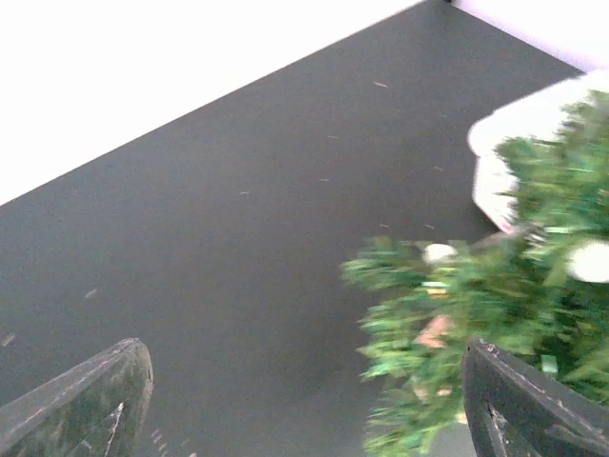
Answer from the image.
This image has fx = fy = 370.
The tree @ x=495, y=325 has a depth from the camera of 15 centimeters.
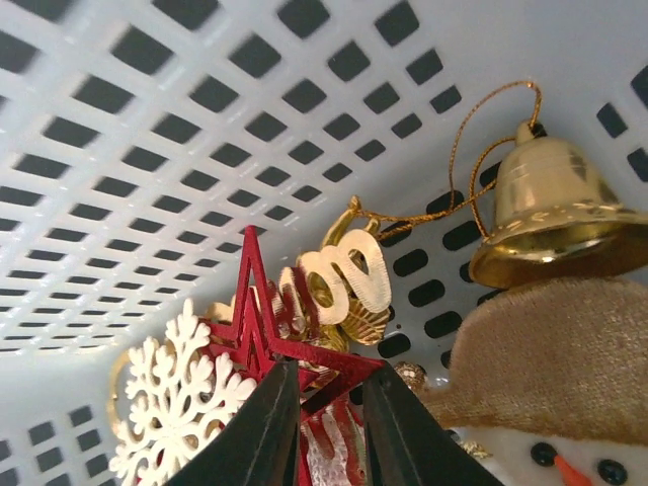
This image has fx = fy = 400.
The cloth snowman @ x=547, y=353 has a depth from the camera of 8 centimeters.
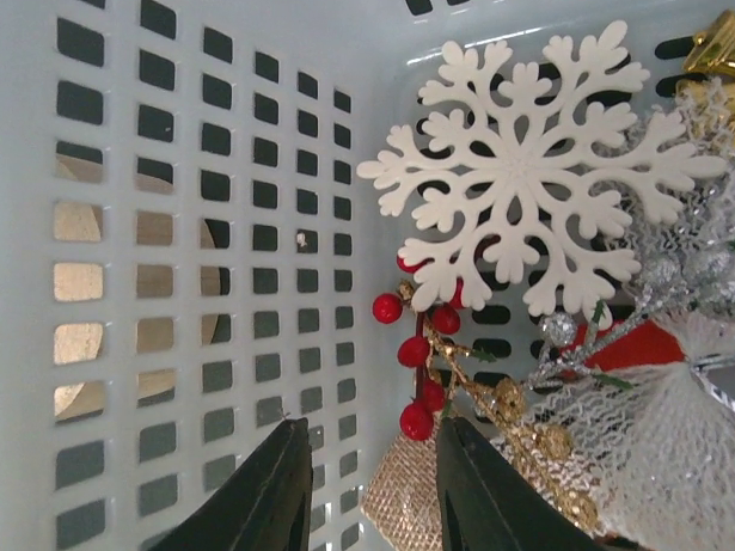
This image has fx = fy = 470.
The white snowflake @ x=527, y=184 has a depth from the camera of 12 centimeters.
